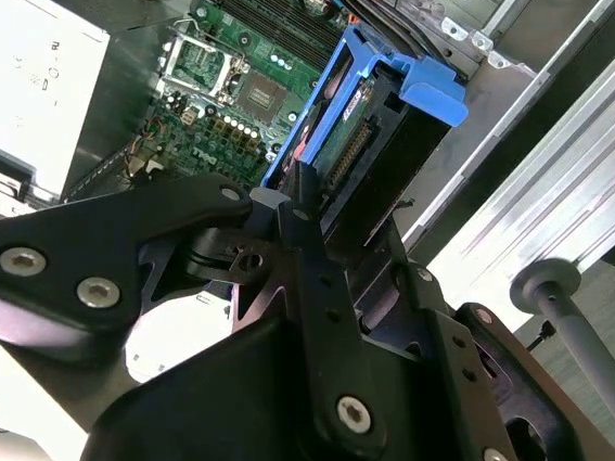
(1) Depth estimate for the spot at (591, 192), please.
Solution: Looks like 46.5 cm.
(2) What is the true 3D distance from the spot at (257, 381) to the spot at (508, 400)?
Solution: About 6.7 cm.
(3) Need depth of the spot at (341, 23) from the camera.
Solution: Estimated at 37.3 cm.
